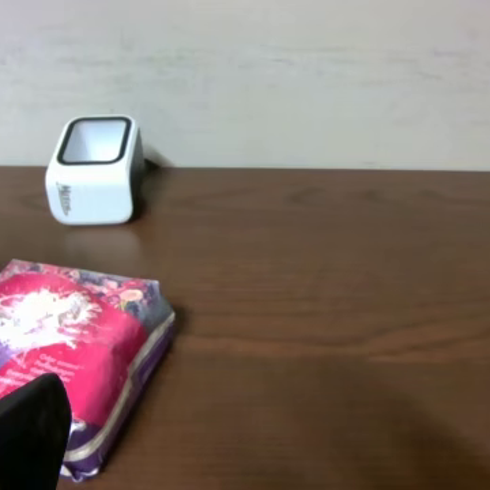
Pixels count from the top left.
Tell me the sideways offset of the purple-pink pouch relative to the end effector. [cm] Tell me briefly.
12.2 centimeters to the left.

